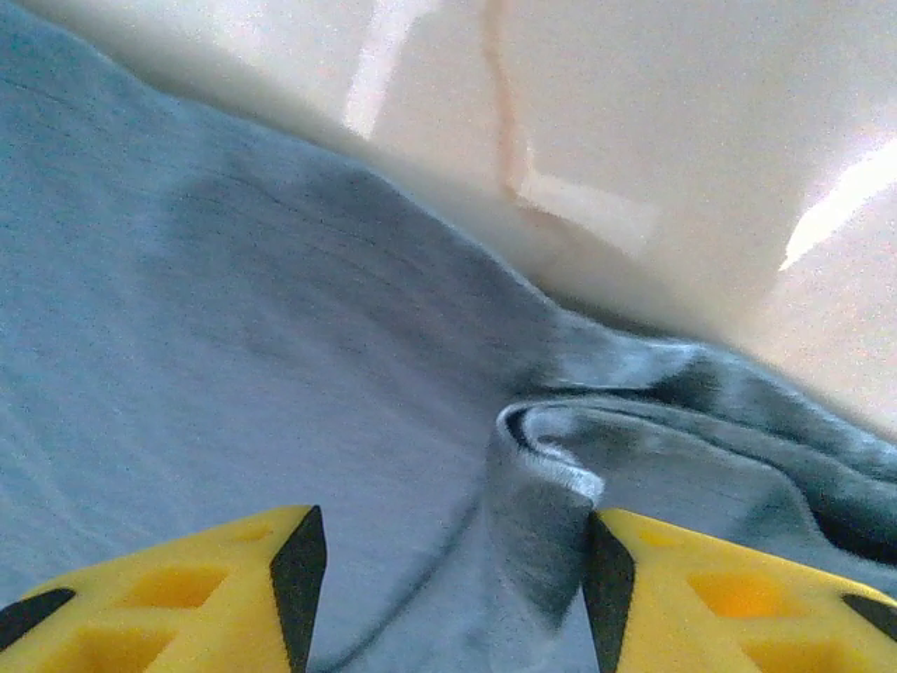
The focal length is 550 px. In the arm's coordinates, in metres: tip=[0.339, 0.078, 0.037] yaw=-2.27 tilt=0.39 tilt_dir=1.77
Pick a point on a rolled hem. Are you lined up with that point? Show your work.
Rolled hem: pixel (540, 456)
Where the gripper would land: (480, 436)
Error right in the image ≈ 0.011 m
Error up in the image ≈ 0.010 m, after correcting for the viewing angle (in raw pixels, the point is below the landing spot)
Image right, in the arm's axes = (cos(yaw), sin(yaw)) = (cos(-2.27), sin(-2.27)) = (-0.644, -0.765)
Image up, in the arm's axes = (-sin(yaw), cos(yaw)) = (0.765, -0.644)
Move = error right × image right + error up × image up = 0.011 × (-0.644, -0.765) + 0.010 × (0.765, -0.644) = (0.001, -0.015) m
Goal = tip + move = (0.339, 0.078) + (0.001, -0.015) = (0.340, 0.063) m
Length of the move = √(0.001² + (-0.015)²) = 0.015 m
Lined up (within 0.02 m)? 0.015 < 0.02, so yes
